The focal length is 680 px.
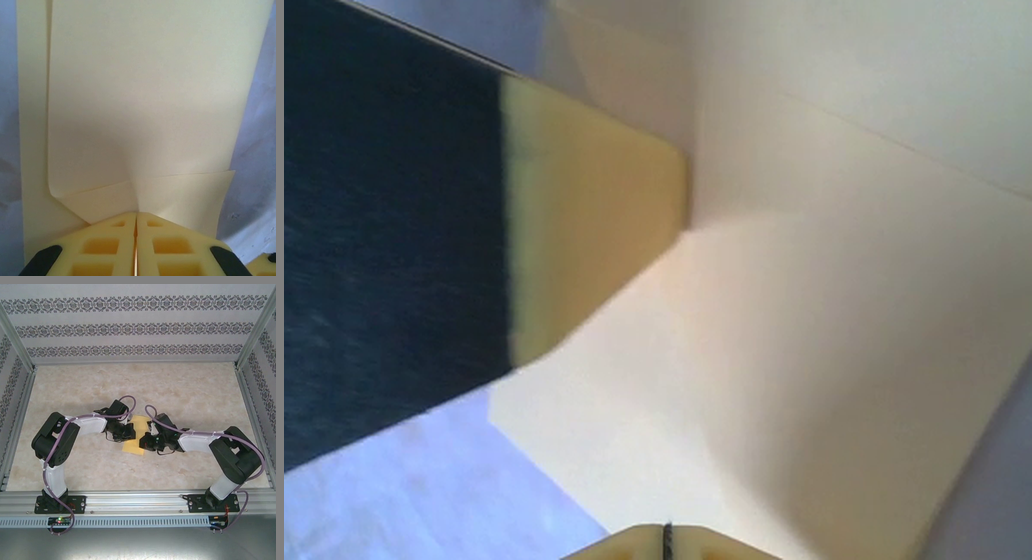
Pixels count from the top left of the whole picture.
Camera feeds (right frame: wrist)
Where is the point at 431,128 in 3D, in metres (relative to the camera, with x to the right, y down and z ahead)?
(-0.024, -0.016, 0.072)

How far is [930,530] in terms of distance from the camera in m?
0.09

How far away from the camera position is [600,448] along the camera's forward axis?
13.5 cm

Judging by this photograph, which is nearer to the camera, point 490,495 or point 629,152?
point 629,152

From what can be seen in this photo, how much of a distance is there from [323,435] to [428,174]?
3.3 centimetres

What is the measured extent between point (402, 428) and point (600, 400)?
0.09 m

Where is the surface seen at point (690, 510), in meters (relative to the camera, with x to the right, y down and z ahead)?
(0.006, 0.041, 0.120)

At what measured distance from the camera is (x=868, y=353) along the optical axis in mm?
92

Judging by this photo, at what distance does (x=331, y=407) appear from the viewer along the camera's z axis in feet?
0.25

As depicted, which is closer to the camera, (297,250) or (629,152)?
(297,250)

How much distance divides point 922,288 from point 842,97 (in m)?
0.03

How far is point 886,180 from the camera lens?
0.09 m

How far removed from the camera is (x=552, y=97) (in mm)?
78

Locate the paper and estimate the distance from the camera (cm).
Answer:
(839, 298), 9.4 cm

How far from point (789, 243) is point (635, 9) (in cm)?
4.7

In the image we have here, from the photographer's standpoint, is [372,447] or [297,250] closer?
[297,250]

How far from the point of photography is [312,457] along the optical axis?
0.259ft

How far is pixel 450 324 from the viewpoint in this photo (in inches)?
3.13
